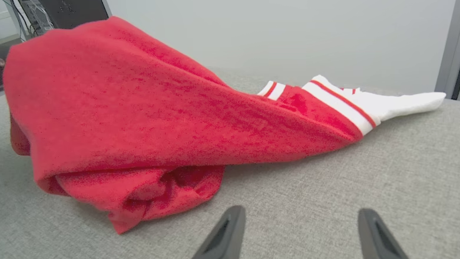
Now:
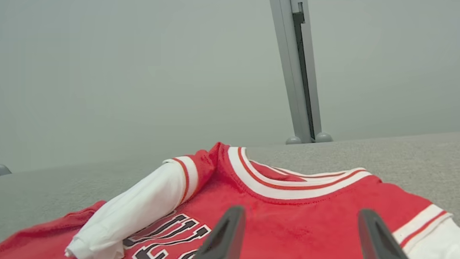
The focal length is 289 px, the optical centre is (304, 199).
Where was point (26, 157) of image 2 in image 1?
hidden
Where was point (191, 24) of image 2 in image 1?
out of view
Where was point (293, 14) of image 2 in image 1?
out of view
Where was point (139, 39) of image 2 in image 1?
out of view
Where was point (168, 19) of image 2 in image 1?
out of view
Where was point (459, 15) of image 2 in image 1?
out of view
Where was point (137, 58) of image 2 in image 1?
out of view
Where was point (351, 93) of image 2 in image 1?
out of view
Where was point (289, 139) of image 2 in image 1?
hidden
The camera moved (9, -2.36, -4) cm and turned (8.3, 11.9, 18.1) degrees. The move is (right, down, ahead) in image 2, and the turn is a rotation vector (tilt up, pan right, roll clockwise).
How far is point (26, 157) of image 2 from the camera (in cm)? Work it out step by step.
Same point in image 1: hidden, so can't triangulate
Estimated depth ≈ 82.1 cm
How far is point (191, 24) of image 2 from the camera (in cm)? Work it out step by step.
Same point in image 1: out of view, so can't triangulate
Estimated depth ≈ 56.3 cm
